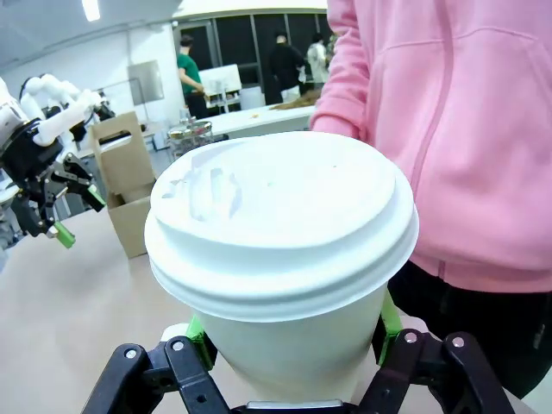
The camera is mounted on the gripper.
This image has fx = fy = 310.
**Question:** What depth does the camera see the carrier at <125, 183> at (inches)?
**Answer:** About 20.9 inches.

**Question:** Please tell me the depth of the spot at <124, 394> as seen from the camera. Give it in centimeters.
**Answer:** 7.6 centimeters, roughly.

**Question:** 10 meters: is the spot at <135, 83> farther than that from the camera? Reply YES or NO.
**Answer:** NO.

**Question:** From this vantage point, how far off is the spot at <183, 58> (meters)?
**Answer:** Looks like 3.764 meters.

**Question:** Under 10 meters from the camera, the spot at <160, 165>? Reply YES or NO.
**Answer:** YES.

